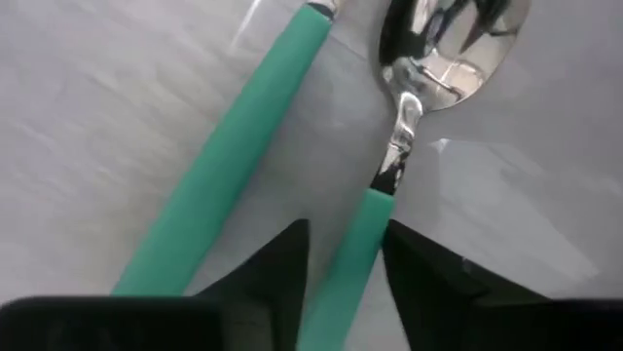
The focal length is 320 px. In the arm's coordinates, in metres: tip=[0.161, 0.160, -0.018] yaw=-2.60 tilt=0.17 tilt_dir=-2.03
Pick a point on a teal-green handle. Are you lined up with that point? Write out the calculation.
Teal-green handle: at (332, 310)
Going straight down, the gripper lands at: (343, 230)
Offset right in the picture ≈ -0.008 m
Offset up in the picture ≈ -0.014 m
Picture right, in the arm's axes = (cos(yaw), sin(yaw)) = (cos(-2.60), sin(-2.60)) = (-0.857, -0.516)
Picture up, in the arm's axes = (-sin(yaw), cos(yaw)) = (0.516, -0.857)
Move = offset right × picture right + offset up × picture up = -0.008 × (-0.857, -0.516) + (-0.014) × (0.516, -0.857) = (0.000, 0.016) m
New position = tip + move = (0.161, 0.160) + (0.000, 0.016) = (0.161, 0.176) m
Distance to move = √(0.000² + 0.016²) = 0.016 m
Lined up (within 0.02 m)? 0.016 < 0.02, so yes
